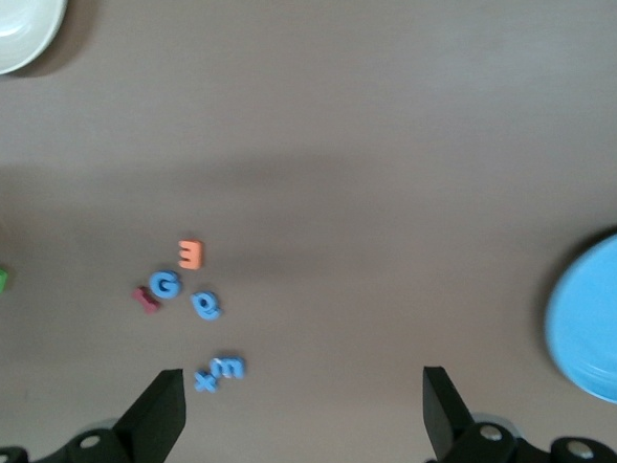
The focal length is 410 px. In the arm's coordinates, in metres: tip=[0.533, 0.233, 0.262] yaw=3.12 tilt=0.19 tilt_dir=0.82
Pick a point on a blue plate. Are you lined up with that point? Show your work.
Blue plate: pixel (610, 316)
Where the gripper would land: (349, 219)
Gap right in the picture ≈ 0.270 m
Gap up in the picture ≈ -0.100 m
Picture right, in the arm's axes = (cos(yaw), sin(yaw)) = (cos(3.12), sin(3.12)) = (-1.000, 0.022)
Picture up, in the arm's axes = (-sin(yaw), cos(yaw)) = (-0.022, -1.000)
Move = gap right × picture right + gap up × picture up = 0.270 × (-1.000, 0.022) + (-0.100) × (-0.022, -1.000) = (-0.268, 0.106) m
New position = tip + move = (0.533, 0.233) + (-0.268, 0.106) = (0.265, 0.339) m
Distance to move = √((-0.268)² + 0.106²) = 0.288 m
Lined up (within 0.02 m)? 0.288 ≥ 0.02, so no
